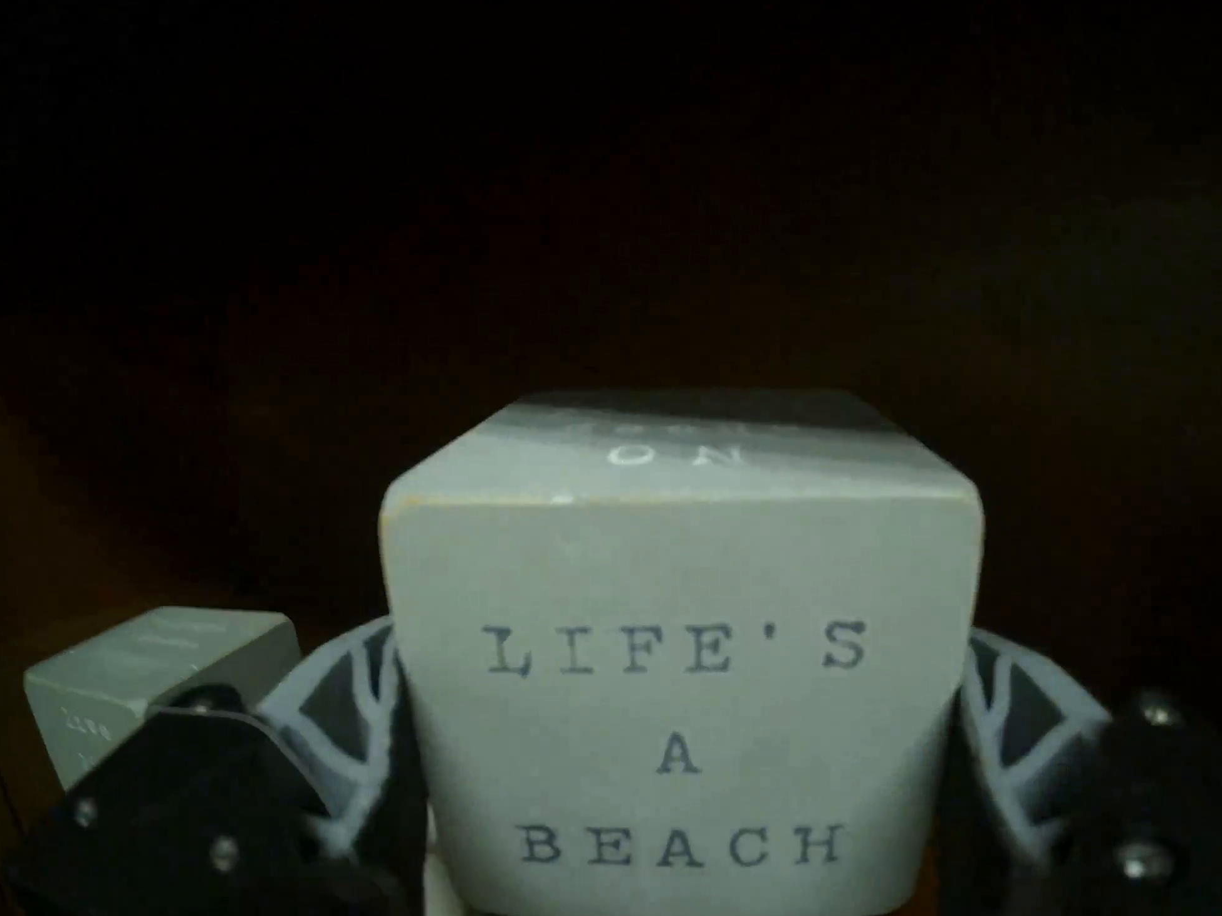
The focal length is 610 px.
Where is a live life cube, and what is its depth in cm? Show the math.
Location: (681, 613)
Opposite edges: (403, 661), (964, 656)
Span in the image = √((964 - 403)² + (661 - 656)²) = 561 px
Physical span ≈ 7.9 cm
Depth = focal length · physical span / span in the image = 610 · 7.9 / 561 = 8.6 cm
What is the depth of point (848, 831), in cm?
8.6
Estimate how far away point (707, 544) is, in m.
0.079
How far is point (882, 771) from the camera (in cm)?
8.4
